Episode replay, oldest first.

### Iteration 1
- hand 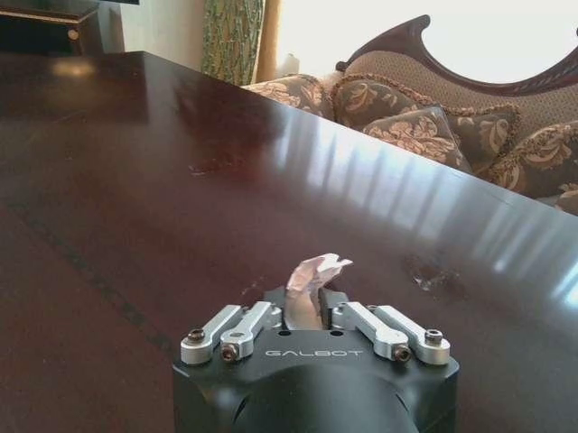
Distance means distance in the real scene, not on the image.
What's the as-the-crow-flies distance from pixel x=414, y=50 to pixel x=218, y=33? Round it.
1.6 m

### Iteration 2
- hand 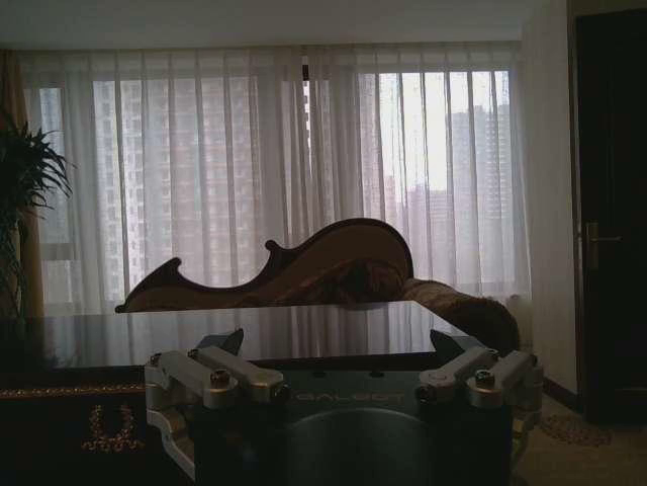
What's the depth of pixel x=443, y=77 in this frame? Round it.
2.9 m
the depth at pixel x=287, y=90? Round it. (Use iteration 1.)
1.4 m
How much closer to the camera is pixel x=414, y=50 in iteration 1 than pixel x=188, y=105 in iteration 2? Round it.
1.3 m
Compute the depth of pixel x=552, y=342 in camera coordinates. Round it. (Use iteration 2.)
2.2 m
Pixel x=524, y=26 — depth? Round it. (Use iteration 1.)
1.3 m
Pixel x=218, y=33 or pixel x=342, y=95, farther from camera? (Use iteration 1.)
Pixel x=218, y=33
